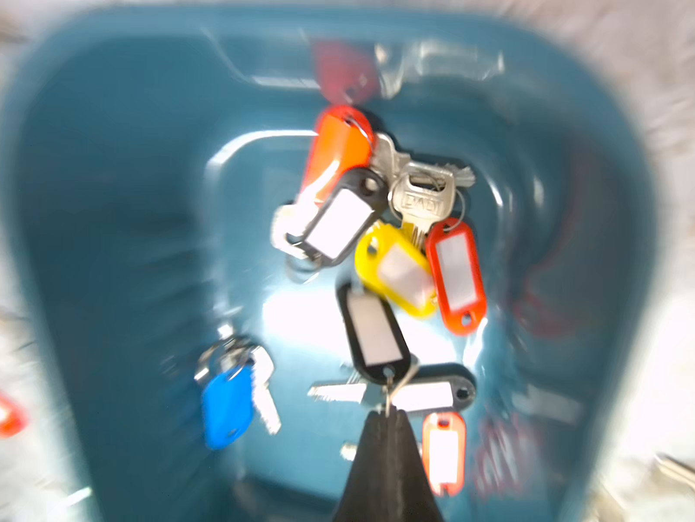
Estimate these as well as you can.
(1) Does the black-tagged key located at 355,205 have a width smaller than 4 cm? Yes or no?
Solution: Yes.
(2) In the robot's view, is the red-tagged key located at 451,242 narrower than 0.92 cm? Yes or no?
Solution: No.
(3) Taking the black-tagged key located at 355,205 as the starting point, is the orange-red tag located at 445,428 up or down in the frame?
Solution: Down.
